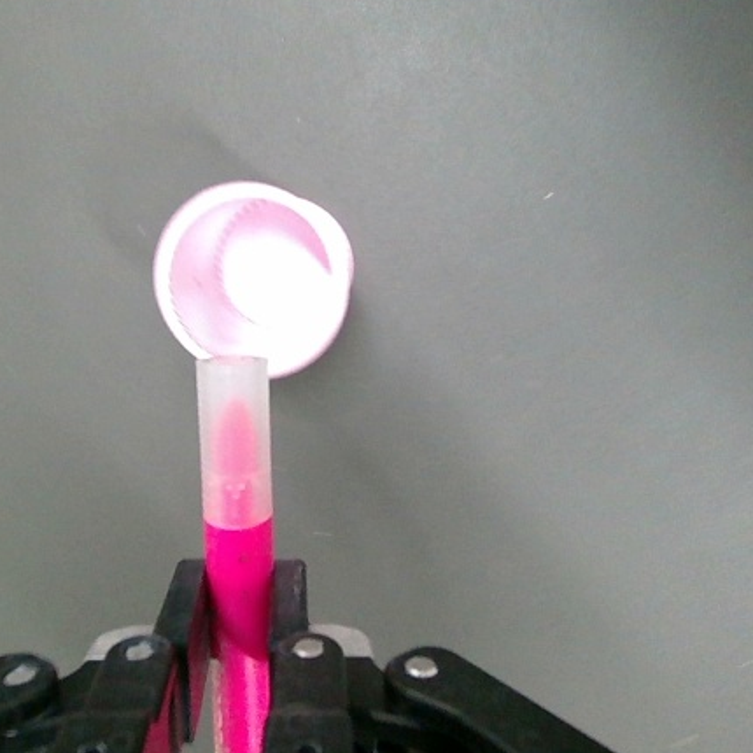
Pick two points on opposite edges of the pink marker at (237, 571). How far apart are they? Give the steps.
True size ~ 1.4 cm
Edges: (207, 573), (272, 570)
Size in pixels = sqrt((272 - 207)**2 + (573 - 570)**2) = 65 px
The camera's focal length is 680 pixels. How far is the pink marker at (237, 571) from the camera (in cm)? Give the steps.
Distance from the camera = focal length * true size / size in pixels = 680 * 1.4 / 65 = 14.6 cm
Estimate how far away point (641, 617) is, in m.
0.425
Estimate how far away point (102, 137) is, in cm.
40.7
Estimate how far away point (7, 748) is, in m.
0.106
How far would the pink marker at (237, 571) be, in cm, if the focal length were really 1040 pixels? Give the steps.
Distance from the camera = focal length * true size / size in pixels = 1040 * 1.4 / 65 = 22.4 cm
